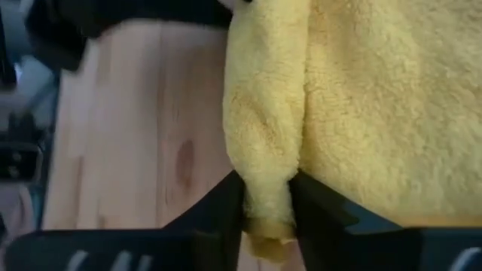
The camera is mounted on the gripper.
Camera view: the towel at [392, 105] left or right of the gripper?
right
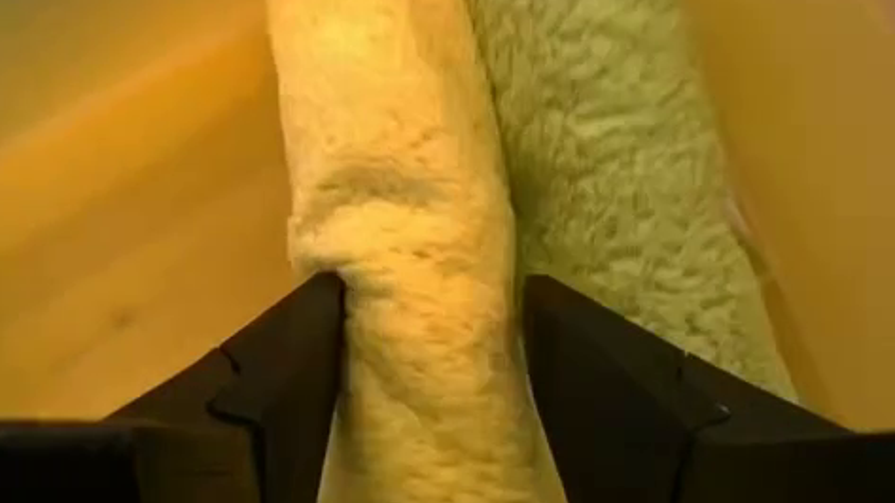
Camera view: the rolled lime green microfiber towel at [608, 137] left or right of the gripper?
right
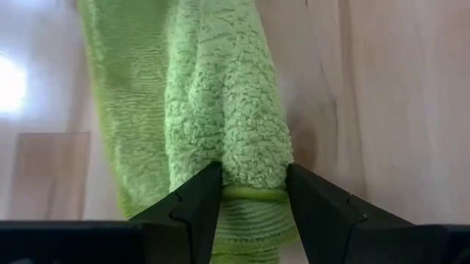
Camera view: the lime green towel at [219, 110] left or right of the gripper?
left
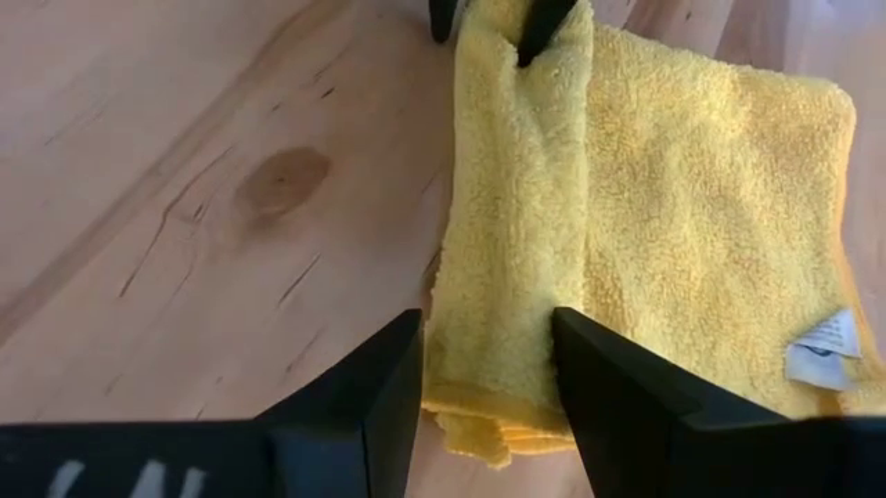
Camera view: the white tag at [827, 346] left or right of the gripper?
right
